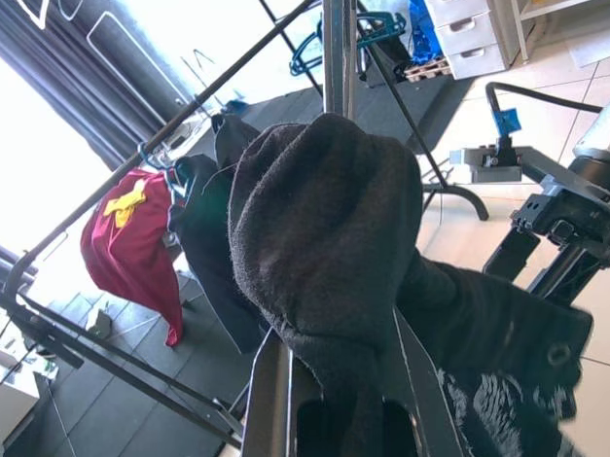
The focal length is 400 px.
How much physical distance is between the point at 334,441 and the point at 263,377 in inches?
0.61

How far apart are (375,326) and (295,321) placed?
0.01 metres

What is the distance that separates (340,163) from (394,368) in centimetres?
3.9

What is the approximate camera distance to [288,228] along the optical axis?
0.242 feet

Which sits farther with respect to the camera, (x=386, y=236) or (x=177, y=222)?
(x=177, y=222)

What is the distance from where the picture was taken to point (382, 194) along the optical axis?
0.245 ft

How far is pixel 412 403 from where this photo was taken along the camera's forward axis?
0.205 ft

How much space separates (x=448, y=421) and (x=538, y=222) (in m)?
0.25

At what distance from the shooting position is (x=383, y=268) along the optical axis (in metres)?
0.07

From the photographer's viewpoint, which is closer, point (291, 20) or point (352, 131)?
point (352, 131)

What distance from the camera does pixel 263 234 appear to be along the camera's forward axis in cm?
7.4

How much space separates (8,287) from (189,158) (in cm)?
40.2

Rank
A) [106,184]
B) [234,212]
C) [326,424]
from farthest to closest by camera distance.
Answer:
[106,184], [234,212], [326,424]

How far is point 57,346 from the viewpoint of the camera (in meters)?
0.79

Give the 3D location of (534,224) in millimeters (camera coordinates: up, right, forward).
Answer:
(3, 159, 273)

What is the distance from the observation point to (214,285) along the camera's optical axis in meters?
0.82

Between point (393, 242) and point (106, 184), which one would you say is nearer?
point (393, 242)

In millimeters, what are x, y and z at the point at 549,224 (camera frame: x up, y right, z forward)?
(3, 167, 270)

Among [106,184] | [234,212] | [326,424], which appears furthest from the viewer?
[106,184]

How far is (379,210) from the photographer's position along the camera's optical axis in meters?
0.07

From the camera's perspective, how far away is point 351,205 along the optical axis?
74 mm

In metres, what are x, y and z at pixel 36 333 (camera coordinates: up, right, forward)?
(-0.208, -0.528, 0.778)
